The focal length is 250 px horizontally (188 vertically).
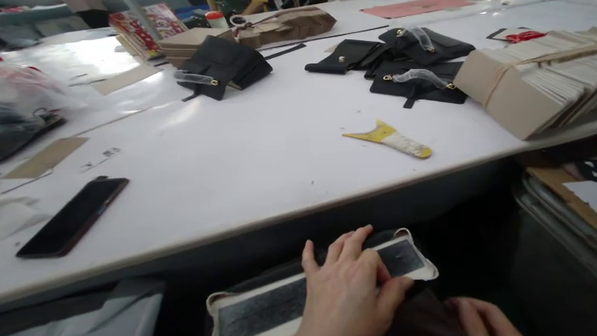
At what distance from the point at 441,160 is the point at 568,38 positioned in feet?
1.64

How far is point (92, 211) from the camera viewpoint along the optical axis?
0.53 meters

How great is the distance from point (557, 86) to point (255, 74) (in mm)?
712

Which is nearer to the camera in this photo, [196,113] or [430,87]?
[430,87]

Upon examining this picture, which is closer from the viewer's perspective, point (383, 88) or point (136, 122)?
point (383, 88)

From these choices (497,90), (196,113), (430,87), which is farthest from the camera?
(196,113)

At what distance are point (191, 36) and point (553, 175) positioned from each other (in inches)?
43.65

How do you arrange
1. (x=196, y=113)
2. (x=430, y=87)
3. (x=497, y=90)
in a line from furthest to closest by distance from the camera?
(x=196, y=113) → (x=430, y=87) → (x=497, y=90)

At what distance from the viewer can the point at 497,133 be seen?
0.41 meters

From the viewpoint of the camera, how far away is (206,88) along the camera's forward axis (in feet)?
2.31

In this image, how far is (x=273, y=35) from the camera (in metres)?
0.94

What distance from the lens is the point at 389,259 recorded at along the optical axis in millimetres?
333

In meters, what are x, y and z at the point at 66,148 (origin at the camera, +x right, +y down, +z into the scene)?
(-0.532, -0.073, 0.686)

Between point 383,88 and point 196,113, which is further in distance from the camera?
point 196,113

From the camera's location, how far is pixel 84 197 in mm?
550

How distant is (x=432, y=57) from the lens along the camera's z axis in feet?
1.93

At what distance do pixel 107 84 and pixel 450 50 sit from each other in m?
1.16

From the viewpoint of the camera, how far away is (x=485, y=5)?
873 mm

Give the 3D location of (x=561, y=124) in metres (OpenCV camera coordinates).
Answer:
(0.499, -0.100, 0.387)

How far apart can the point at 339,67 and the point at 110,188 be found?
2.157ft

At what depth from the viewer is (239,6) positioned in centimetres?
150.3

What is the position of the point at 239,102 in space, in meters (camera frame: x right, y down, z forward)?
(-0.160, -0.245, 0.694)

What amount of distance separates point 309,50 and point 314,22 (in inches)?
9.06
